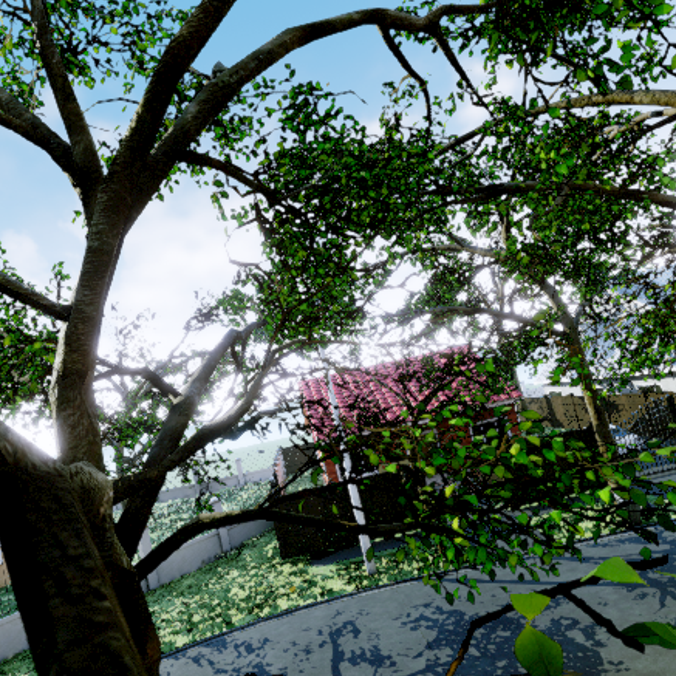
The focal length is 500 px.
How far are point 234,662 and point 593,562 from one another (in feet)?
32.6

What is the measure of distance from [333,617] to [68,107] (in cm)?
1329

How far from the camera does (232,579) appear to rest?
706 inches

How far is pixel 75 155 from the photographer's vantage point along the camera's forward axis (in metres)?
5.14

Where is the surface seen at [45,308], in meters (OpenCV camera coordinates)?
(-2.81, -0.27, 4.48)

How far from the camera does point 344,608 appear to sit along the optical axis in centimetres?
1373

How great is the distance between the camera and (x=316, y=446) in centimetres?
464

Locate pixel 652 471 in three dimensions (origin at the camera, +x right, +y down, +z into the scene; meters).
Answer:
(12.63, 5.54, 21.43)

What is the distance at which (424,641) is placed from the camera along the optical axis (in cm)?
1126

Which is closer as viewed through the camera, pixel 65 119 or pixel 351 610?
pixel 65 119

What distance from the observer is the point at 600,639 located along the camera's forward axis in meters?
10.3

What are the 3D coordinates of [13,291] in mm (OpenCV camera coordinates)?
(-3037, -422, 4334)

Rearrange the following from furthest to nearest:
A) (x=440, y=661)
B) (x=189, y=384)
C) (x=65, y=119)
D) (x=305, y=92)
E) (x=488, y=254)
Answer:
(x=488, y=254) → (x=440, y=661) → (x=305, y=92) → (x=189, y=384) → (x=65, y=119)

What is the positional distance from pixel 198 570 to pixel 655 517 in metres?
16.5

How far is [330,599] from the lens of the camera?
14498 millimetres

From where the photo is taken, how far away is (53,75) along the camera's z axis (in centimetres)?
503

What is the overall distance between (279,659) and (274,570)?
6682mm

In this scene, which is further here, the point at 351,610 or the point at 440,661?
the point at 351,610

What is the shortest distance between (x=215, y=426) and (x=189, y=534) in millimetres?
1107

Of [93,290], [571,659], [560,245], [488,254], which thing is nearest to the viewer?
[93,290]

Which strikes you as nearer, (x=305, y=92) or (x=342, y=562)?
(x=305, y=92)

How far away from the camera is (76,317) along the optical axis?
14.0 feet

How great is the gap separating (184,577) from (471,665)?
1292cm
